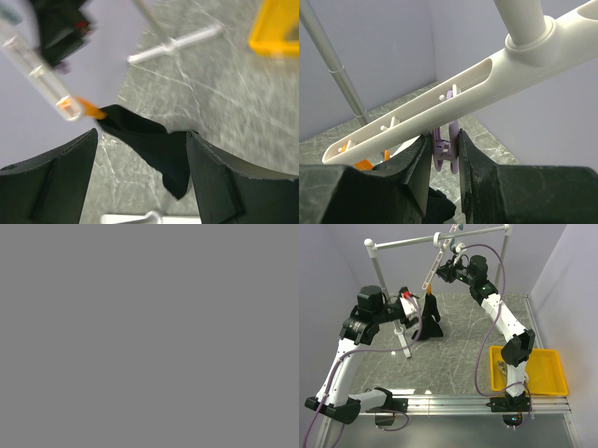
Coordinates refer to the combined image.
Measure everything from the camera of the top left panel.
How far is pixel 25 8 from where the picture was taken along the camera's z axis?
0.48m

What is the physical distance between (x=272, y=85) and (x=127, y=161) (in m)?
0.49

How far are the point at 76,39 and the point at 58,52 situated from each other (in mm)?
33

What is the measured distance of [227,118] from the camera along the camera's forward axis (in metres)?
0.51

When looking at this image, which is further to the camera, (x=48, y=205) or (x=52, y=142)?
(x=52, y=142)

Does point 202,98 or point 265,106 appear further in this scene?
point 202,98

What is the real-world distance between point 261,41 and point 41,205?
0.63 m

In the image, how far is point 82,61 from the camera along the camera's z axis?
626mm

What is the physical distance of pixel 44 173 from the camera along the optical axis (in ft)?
0.25

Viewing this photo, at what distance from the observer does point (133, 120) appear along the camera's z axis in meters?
0.34

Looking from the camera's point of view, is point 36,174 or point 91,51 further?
point 91,51

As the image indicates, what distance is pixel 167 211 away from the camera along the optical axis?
505 mm

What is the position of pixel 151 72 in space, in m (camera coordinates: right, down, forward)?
(0.011, -0.161, 0.715)

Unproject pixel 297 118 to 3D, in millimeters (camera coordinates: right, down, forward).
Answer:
(352, 13, 429)

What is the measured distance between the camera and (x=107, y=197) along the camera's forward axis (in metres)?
0.62

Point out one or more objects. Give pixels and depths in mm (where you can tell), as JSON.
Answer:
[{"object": "underwear", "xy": [156, 147]}, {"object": "orange clip", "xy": [88, 109], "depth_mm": 260}]

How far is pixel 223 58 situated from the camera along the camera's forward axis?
0.58m

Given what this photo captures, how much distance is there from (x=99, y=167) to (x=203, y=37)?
0.60m
